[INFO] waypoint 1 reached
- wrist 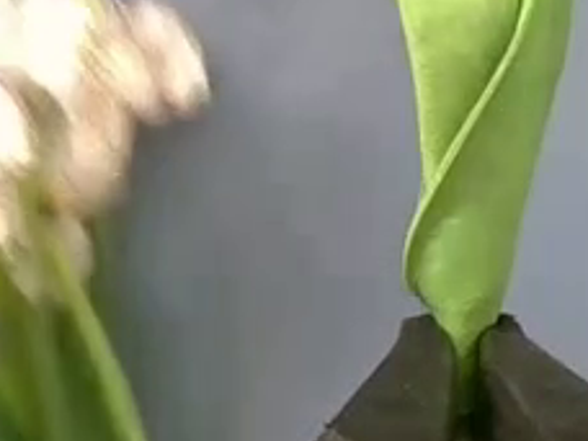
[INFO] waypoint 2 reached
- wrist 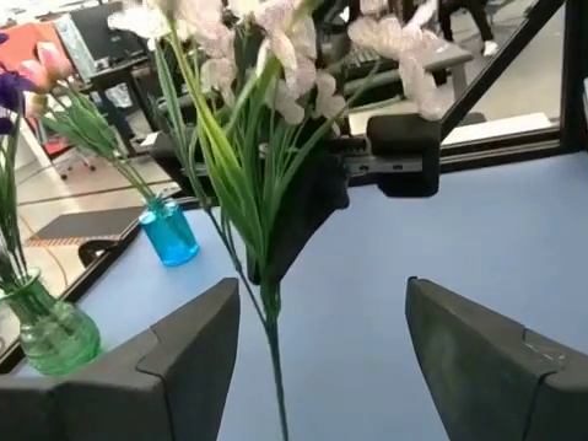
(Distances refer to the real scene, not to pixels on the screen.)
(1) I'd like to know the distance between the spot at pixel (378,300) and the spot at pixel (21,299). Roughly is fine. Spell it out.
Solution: Thirty-seven centimetres.
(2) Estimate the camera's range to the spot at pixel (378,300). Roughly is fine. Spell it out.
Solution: Forty-three centimetres.
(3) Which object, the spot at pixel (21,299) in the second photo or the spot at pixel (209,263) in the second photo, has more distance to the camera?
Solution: The spot at pixel (209,263) in the second photo.
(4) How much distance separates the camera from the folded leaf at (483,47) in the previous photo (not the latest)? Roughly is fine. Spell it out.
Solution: Ten centimetres.
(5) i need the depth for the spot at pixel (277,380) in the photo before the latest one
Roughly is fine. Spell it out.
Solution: Eighteen centimetres.
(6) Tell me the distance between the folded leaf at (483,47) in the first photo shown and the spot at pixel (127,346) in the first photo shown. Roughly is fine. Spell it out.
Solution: Twelve centimetres.
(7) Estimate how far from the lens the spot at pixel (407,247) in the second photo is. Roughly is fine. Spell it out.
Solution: Forty-nine centimetres.
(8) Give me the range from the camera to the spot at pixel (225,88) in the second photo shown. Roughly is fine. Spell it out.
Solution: Nineteen centimetres.
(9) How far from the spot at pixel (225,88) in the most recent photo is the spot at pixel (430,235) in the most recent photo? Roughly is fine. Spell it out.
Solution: Thirty-eight centimetres.
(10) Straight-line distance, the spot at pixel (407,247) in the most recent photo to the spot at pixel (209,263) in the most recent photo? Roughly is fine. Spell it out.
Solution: Twenty-eight centimetres.
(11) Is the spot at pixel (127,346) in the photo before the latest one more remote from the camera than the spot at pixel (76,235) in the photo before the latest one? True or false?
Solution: True.
